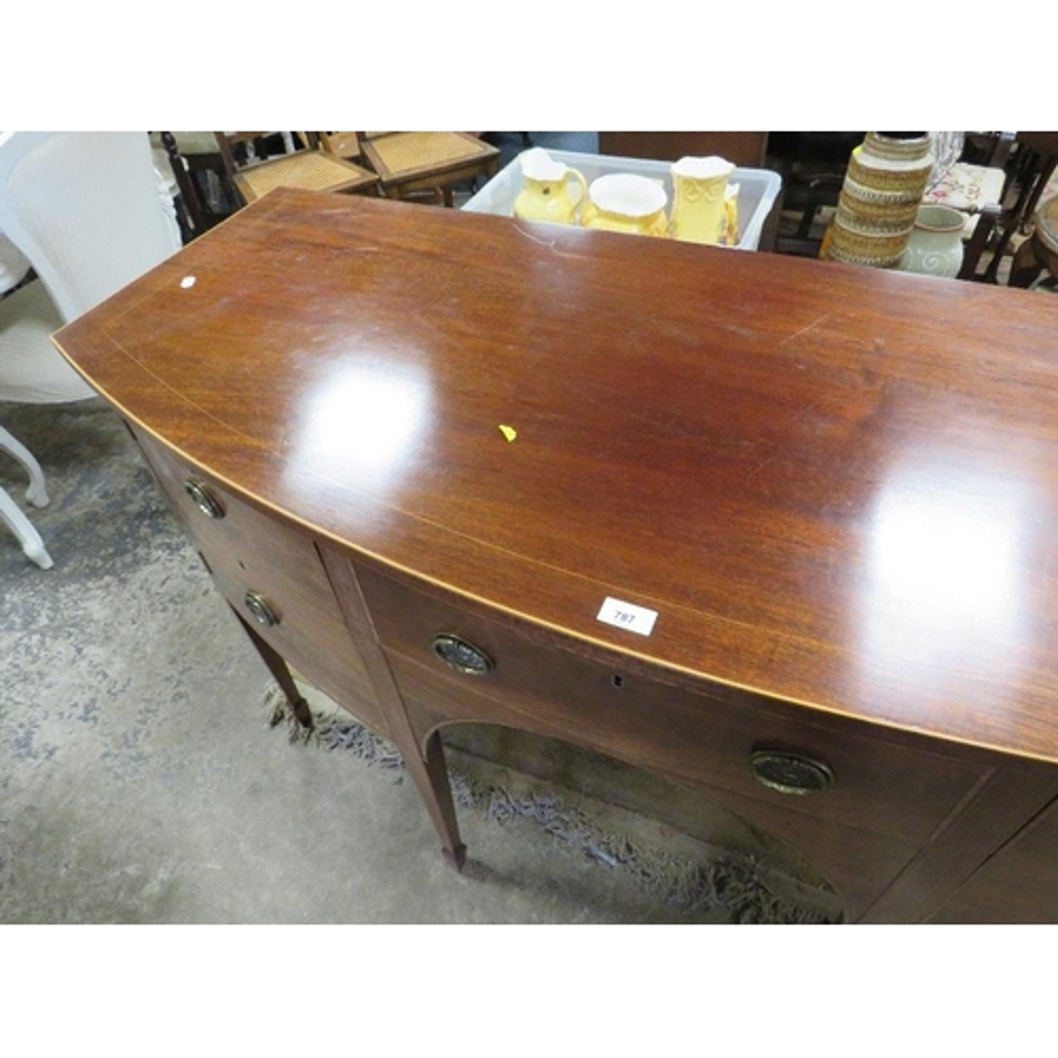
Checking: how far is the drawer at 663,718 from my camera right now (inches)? It's roughly 33.3in from the lens.
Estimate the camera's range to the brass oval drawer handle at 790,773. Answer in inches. That's 32.0in.
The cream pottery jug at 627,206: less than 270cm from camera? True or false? True.
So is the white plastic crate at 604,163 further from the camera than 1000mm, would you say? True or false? True.
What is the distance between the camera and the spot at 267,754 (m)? It's roughly 1.747m from the lens.
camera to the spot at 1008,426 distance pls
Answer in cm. About 91.4cm from the camera.
